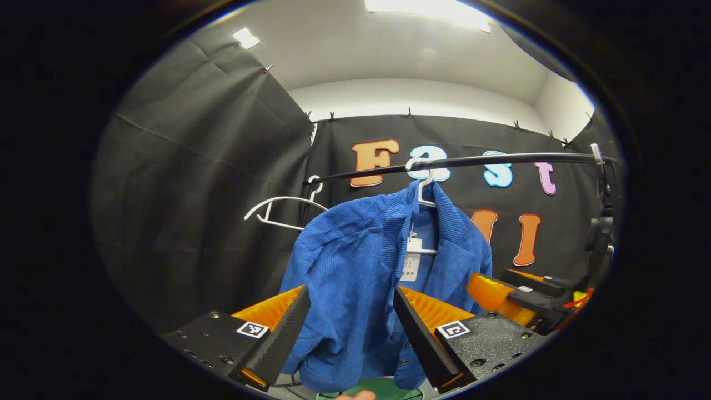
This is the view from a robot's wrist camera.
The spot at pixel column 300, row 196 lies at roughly 104 cm from the camera.
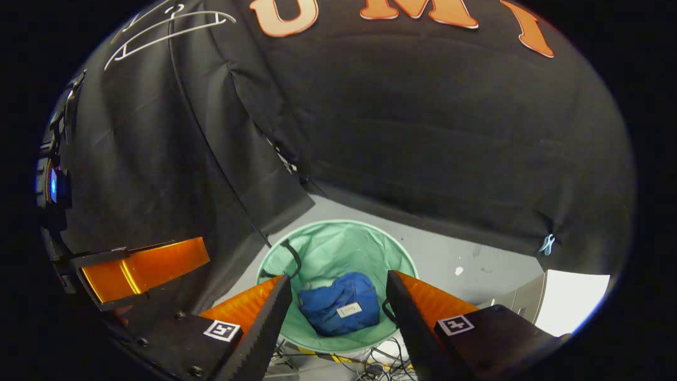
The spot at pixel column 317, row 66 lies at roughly 63 cm from the camera.
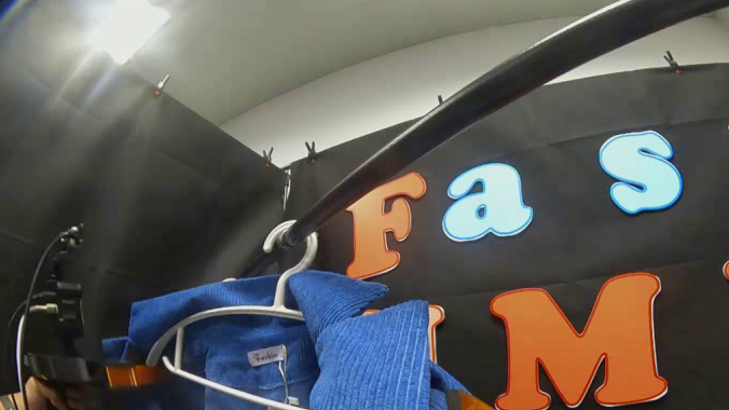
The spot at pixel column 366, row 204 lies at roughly 114 cm from the camera.
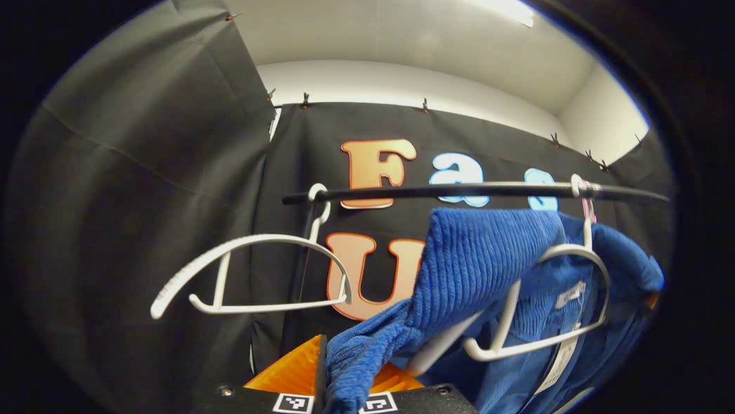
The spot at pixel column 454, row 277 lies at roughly 10 cm from the camera.
